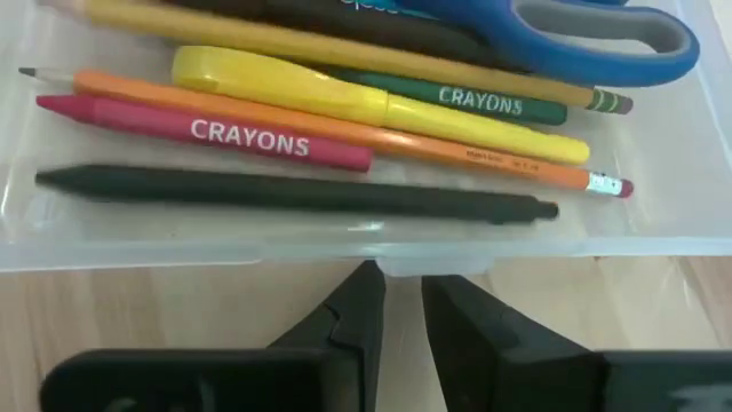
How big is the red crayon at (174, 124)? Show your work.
Real span ≈ 8.5 cm
Edge pixels: (37, 102), (372, 157)
Span in pixels = √((372 − 37)² + (157 − 102)²) = 339 px
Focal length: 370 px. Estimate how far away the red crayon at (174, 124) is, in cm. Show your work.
Depth = focal length × real span / span in pixels = 370 × 8.5 / 339 = 9.3 cm
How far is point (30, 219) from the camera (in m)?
0.092
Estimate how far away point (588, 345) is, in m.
0.118
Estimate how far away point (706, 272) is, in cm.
13.5
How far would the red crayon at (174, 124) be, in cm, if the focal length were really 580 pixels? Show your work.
Depth = focal length × real span / span in pixels = 580 × 8.5 / 339 = 14.5 cm
